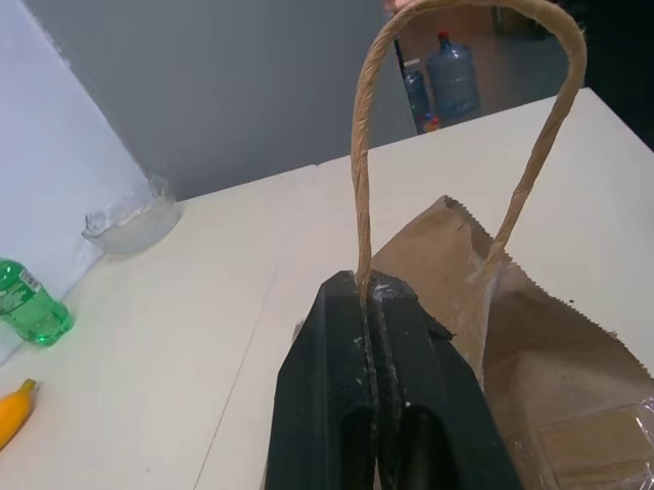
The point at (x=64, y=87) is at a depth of 68.8 cm.
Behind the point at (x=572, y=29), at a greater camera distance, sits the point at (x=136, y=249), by 58.2 cm.
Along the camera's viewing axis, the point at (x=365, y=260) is 9.3 cm out.
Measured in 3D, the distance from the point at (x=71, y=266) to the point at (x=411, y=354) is 72.5 cm.
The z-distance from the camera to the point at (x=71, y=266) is 64.9 cm.
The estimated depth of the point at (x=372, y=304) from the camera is 7.7 cm.
